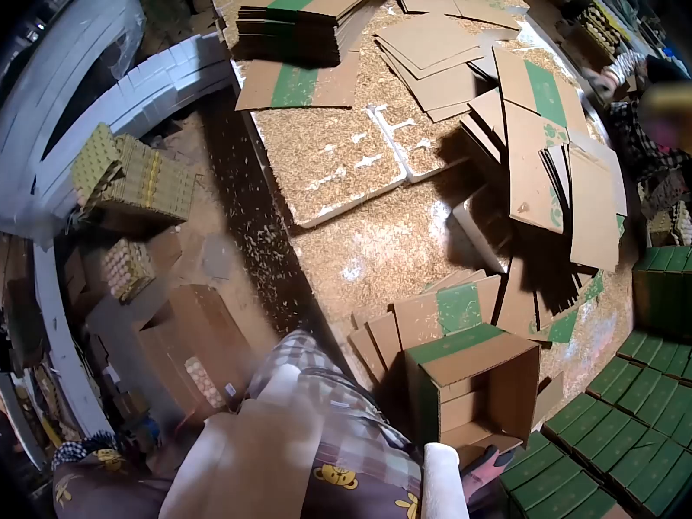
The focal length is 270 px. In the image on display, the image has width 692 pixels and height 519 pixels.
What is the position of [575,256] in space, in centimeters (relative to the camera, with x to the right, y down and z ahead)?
(40.6, -0.5, 34.1)

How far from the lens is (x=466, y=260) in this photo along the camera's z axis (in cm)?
56.6

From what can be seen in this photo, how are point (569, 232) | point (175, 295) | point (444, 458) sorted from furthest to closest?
point (175, 295)
point (569, 232)
point (444, 458)

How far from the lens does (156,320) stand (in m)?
0.971

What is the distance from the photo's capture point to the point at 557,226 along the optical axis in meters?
0.368

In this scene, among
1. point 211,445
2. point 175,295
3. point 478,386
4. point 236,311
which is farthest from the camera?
point 236,311

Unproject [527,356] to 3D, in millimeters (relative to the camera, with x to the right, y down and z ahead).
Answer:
(312, 168, 356)

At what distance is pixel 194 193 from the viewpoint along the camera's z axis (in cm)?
131.7

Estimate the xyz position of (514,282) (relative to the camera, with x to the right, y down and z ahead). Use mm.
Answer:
(353, 48, 476)

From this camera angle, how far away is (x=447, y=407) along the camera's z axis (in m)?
0.491

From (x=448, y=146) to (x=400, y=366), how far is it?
47.2 centimetres

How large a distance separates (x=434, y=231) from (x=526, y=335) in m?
0.330

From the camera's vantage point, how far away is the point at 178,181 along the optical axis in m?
1.169

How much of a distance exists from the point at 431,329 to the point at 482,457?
0.283 metres

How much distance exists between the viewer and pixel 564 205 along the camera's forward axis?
0.360 metres

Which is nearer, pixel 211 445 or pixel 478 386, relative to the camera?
pixel 211 445

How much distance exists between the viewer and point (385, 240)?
1.879 ft

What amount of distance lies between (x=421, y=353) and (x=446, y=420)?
22.0 cm

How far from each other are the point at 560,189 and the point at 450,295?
0.313 m

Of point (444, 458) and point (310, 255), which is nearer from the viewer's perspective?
point (444, 458)

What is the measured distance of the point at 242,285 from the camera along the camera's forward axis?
4.304 ft

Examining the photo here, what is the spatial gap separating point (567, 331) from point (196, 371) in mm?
1461
